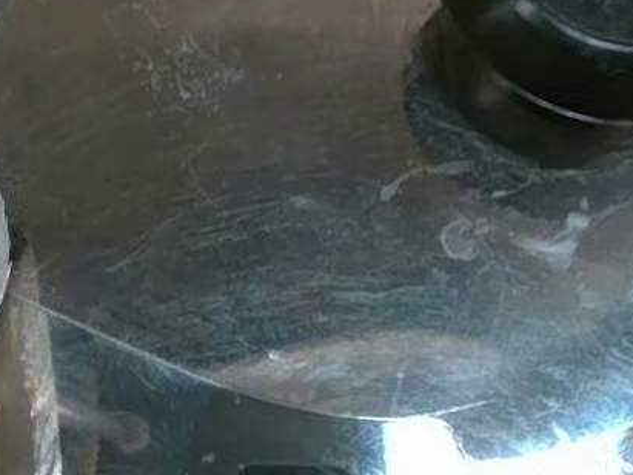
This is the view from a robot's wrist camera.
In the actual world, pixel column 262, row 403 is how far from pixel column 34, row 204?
Measured point to point, pixel column 262, row 403 and pixel column 34, row 204 are 3.9 cm apart.

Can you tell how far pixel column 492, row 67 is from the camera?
The camera is separated from pixel column 492, row 67 by 12.2 cm.

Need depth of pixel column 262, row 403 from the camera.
Along the camera's viewing axis, pixel column 262, row 403 is 12.2 cm out.

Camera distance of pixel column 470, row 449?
Pixel column 470, row 449 is at a depth of 12.3 cm.

